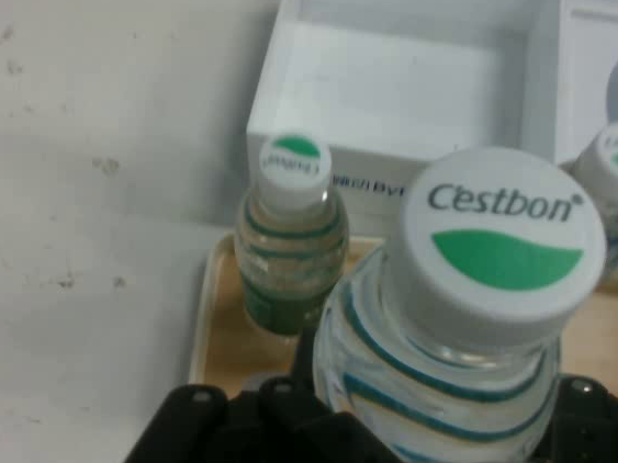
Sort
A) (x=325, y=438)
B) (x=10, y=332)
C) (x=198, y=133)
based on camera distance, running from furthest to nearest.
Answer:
(x=198, y=133) > (x=10, y=332) > (x=325, y=438)

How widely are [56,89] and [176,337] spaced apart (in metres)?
0.226

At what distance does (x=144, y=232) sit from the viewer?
46.5 centimetres

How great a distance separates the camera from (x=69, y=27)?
1.778ft

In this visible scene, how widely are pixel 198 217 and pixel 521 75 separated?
276mm

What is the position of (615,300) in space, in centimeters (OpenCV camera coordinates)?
(20.5, 4.6, 45.3)

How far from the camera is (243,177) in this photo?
19.16 inches

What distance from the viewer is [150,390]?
418 mm

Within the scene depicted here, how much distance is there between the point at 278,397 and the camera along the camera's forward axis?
0.127 metres

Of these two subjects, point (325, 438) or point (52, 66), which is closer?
point (325, 438)

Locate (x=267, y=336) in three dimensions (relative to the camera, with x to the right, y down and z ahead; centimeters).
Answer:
(-2.5, 6.4, 40.3)

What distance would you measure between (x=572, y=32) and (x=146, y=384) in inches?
16.14

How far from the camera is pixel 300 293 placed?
0.330 meters

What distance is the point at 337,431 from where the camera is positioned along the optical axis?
4.30 inches

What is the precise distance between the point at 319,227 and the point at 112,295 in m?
0.204

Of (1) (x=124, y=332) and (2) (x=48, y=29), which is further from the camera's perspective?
(2) (x=48, y=29)

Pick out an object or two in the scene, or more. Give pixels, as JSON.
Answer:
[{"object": "held bottle", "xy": [470, 306]}]

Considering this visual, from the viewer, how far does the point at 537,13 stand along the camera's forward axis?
1.740ft
